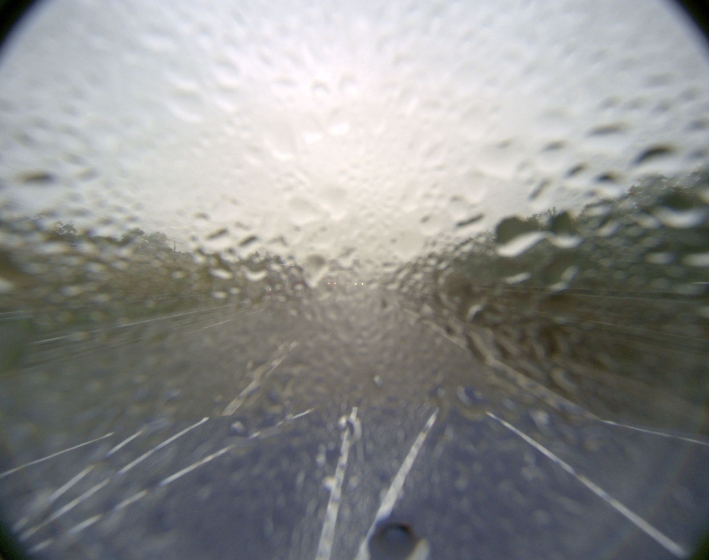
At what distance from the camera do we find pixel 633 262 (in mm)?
27826

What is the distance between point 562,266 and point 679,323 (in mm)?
40793

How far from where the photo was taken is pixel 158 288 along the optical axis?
66.7 ft

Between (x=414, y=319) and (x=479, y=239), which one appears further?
(x=479, y=239)

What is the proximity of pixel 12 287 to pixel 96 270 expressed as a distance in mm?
6035

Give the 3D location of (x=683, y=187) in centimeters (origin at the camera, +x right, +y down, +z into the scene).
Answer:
(3024, -879, 2298)

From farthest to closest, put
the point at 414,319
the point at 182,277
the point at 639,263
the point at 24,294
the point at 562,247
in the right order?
the point at 562,247 > the point at 639,263 > the point at 182,277 > the point at 24,294 > the point at 414,319

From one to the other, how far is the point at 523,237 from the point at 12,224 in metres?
111

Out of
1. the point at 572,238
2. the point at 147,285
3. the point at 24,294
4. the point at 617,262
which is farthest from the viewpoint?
the point at 572,238

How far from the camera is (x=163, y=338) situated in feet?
25.6

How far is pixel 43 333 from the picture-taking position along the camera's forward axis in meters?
9.52

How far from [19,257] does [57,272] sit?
1940 mm

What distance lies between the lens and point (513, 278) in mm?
45072

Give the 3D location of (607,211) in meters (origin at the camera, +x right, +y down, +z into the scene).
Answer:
(29.79, -8.45, 29.41)

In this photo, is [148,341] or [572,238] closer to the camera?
[148,341]

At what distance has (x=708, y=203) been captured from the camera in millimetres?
21026

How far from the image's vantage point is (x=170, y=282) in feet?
73.0

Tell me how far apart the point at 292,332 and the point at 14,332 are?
33.2 feet

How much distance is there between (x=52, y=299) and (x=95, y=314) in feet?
8.77

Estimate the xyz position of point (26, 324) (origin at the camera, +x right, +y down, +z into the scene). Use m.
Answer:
(-13.86, 1.77, 10.47)

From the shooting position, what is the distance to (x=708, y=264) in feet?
68.9

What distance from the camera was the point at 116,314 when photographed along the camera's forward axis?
42.7 ft

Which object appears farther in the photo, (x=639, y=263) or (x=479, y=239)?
(x=479, y=239)
